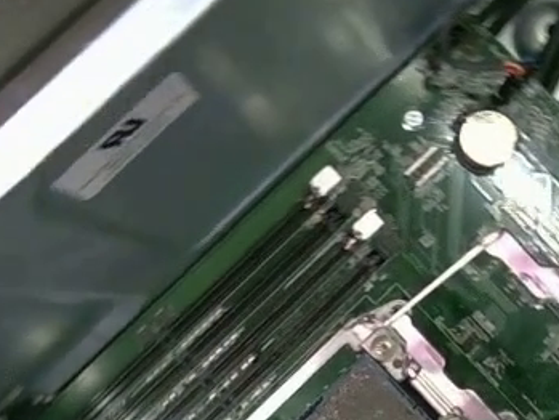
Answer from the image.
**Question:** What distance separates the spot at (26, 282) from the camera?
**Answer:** 0.147 meters

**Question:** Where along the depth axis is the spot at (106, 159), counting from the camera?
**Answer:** 0.127 meters

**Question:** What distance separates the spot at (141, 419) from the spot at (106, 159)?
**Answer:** 0.131 meters

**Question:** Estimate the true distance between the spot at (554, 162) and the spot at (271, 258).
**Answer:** 0.110 meters

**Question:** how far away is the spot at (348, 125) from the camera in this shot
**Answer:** 0.237 meters

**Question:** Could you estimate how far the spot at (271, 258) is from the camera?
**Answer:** 0.230 meters

